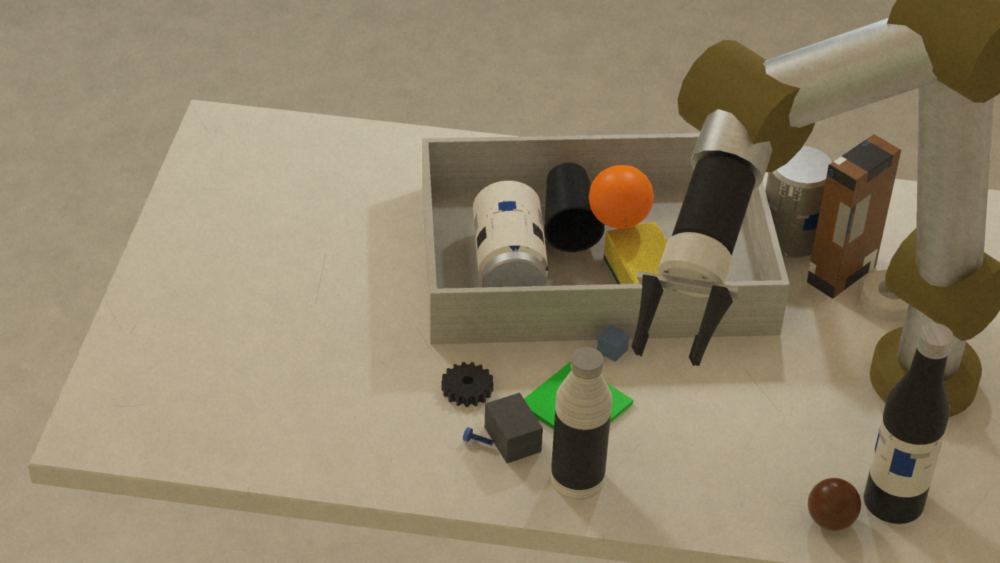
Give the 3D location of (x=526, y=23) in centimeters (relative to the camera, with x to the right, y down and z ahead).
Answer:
(5.4, -51.7, 375.6)

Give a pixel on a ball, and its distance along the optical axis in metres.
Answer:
(834, 504), 1.800 metres

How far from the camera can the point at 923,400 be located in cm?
173.8

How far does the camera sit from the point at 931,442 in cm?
176.6

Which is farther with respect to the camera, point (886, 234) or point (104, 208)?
point (104, 208)

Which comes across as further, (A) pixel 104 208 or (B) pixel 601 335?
(A) pixel 104 208

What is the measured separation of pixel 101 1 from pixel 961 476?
2391 mm

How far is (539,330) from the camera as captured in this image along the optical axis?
2.006m

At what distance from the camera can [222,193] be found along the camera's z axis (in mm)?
2184

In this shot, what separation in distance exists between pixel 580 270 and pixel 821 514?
43.5cm

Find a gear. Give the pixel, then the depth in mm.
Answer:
(467, 384), 1950 mm

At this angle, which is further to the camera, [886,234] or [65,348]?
[65,348]

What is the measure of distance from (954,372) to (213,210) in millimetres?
849

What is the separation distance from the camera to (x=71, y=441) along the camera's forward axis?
74.58 inches

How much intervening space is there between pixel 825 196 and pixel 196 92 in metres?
1.825

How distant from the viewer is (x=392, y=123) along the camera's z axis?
229.0 cm

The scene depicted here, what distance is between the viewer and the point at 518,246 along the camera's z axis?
6.602ft

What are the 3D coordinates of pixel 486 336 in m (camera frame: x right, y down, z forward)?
(-0.015, 0.058, 2.007)

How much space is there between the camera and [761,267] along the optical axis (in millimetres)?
2092
